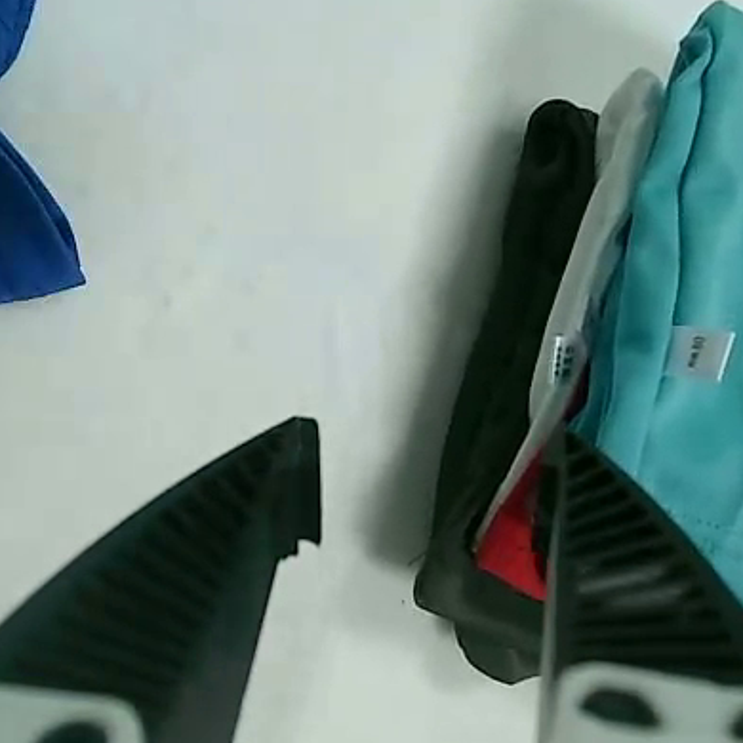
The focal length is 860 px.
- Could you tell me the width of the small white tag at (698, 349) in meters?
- 0.014m.
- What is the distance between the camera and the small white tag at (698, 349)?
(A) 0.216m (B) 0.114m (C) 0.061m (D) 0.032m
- (A) 0.216m
